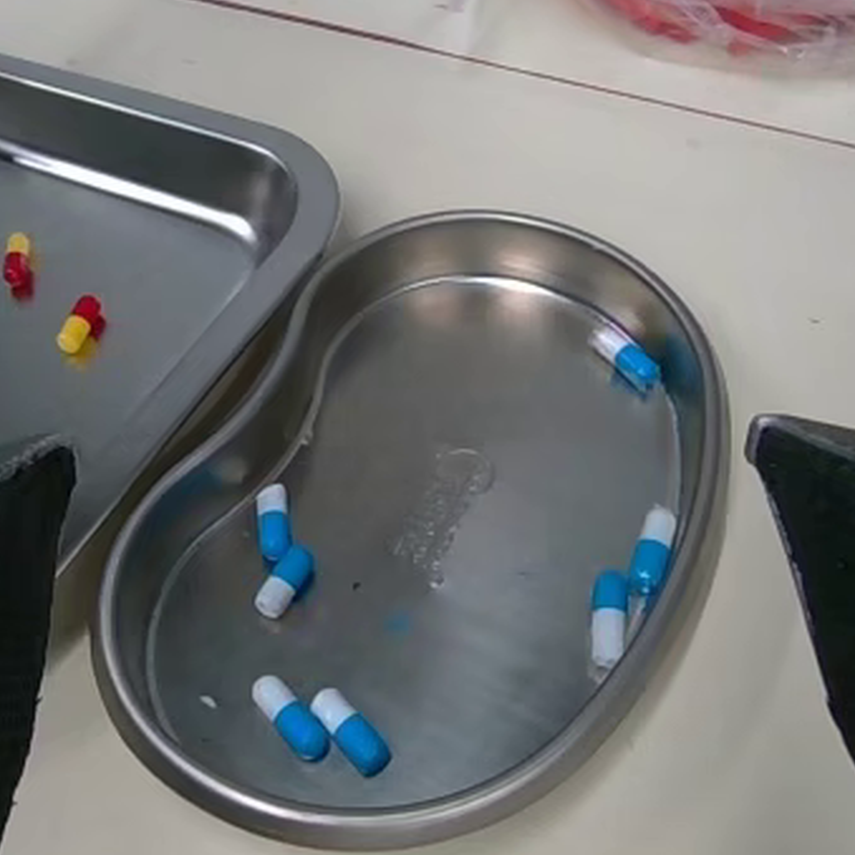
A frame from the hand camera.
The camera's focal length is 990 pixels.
Question: 70 mm wide hole, the tray at (465, 462) pass or not
Answer: Nope

Question: So how far is the tray at (465, 462) from the blue-white capsule at (276, 543)?
Answer: 53 mm

